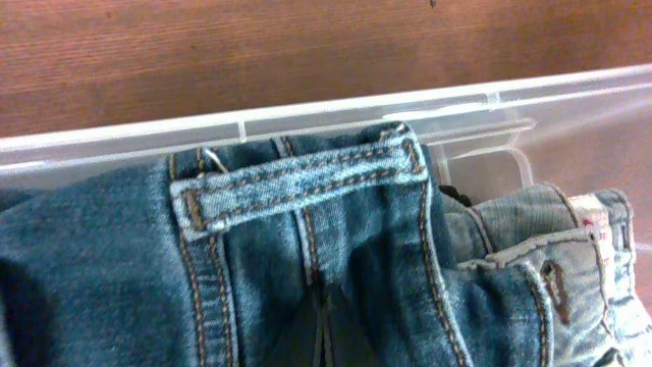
From the lens, the spot at pixel (239,218) is about 8.4 cm away.
Ranking the spot at pixel (505,177) and the spot at pixel (195,295) by depth, the farther comes out as the spot at pixel (505,177).
The straight-line distance between the spot at pixel (195,295) and the spot at pixel (553,209) is 14.3 cm.
